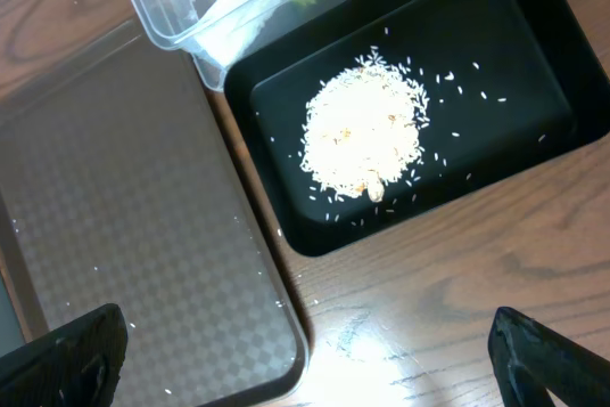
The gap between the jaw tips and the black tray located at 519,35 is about 0.33 m.
